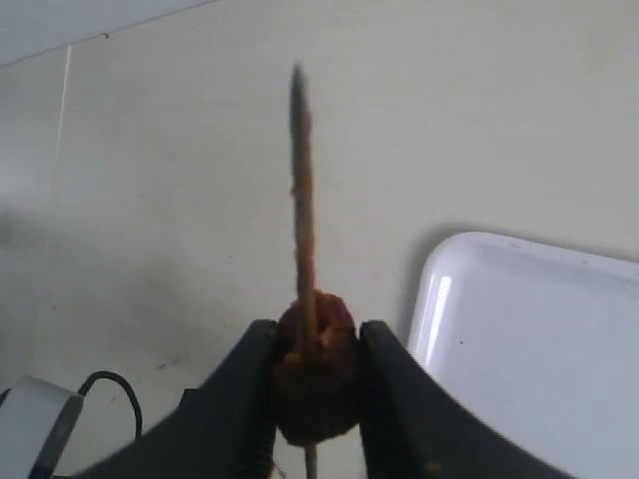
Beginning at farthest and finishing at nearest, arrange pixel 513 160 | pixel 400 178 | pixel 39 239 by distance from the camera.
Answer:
pixel 39 239, pixel 400 178, pixel 513 160

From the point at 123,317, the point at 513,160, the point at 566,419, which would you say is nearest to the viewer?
the point at 566,419

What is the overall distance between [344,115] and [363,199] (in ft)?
0.20

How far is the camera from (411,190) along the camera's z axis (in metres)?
0.30

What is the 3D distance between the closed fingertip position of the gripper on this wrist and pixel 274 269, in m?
0.27

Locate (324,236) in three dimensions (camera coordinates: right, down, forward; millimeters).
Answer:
(5, 11, 348)

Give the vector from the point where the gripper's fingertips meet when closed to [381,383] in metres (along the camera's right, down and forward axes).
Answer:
(0.012, -0.002, -0.030)

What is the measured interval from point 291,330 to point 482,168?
189mm

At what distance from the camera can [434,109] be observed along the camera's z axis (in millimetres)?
291

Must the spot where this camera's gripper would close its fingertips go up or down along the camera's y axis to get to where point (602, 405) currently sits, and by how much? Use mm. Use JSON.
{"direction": "down", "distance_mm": 50}

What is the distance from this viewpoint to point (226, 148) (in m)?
0.44

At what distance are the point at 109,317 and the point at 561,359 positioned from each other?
50.3 centimetres

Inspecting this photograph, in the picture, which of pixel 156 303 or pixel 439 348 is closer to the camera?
pixel 439 348

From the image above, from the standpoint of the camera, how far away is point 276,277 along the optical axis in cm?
38.3

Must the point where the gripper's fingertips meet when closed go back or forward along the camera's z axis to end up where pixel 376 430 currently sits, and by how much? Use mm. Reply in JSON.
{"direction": "back", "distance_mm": 25}

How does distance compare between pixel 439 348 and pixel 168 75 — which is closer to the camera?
pixel 439 348

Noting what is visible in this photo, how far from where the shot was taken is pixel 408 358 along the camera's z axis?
0.10 meters

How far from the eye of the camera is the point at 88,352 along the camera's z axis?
0.61m

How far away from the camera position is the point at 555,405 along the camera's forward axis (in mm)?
232

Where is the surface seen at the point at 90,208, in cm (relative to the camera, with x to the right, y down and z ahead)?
(-29.6, -1.7, 64.4)

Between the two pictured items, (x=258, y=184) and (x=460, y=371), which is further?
(x=258, y=184)

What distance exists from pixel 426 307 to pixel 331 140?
13.8 cm

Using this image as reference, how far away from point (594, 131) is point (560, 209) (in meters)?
0.04

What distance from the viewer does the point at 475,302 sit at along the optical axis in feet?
0.86

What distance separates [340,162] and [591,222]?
0.16m

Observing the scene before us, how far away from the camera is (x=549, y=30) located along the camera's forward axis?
9.71 inches

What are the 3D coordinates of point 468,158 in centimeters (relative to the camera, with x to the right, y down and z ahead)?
(8.4, -3.5, 27.4)
